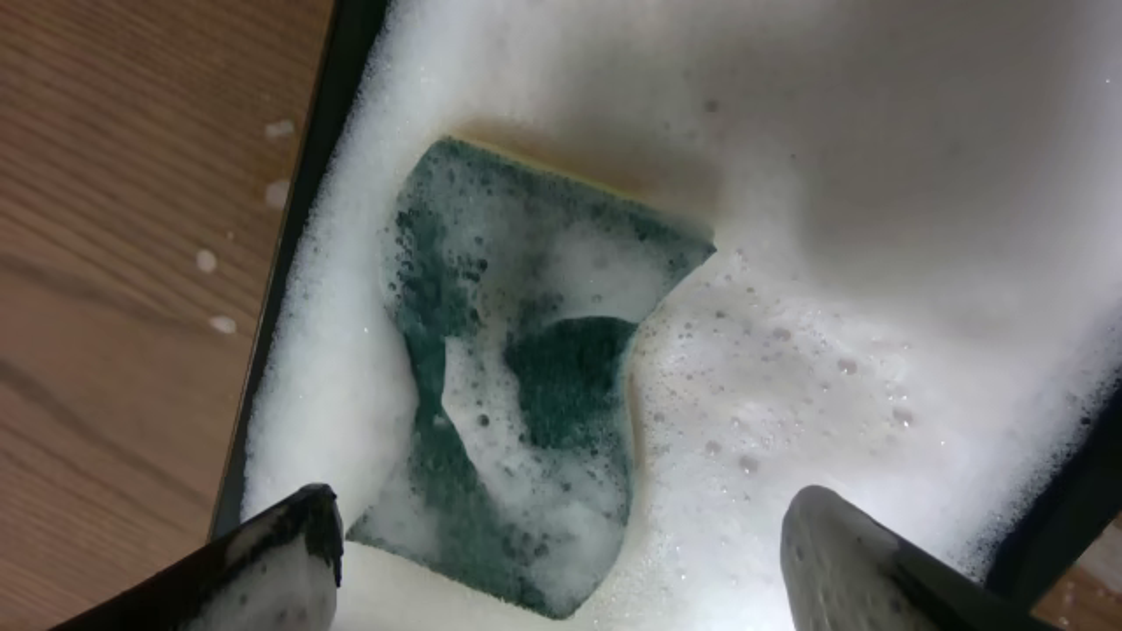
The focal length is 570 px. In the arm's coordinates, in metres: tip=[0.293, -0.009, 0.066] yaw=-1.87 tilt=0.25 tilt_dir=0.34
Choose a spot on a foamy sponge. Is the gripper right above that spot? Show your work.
Foamy sponge: pixel (535, 262)
Where the gripper would land: (590, 405)
Offset right in the picture: about -0.013 m
Offset up in the picture: about 0.036 m
Picture right, in the arm's axes = (cos(yaw), sin(yaw)) = (cos(-1.87), sin(-1.87)) = (-0.295, -0.956)
Picture up, in the arm's axes = (-sin(yaw), cos(yaw)) = (0.956, -0.295)
Move = offset right * picture right + offset up * picture up = -0.013 * (-0.295, -0.956) + 0.036 * (0.956, -0.295) = (0.038, 0.002) m
Goal = tip + move = (0.293, -0.009) + (0.038, 0.002) = (0.331, -0.007) m
Length of the move = sqrt(0.038^2 + 0.002^2) = 0.038 m
Lined up (within 0.02 m)? 0.038 >= 0.02, so no
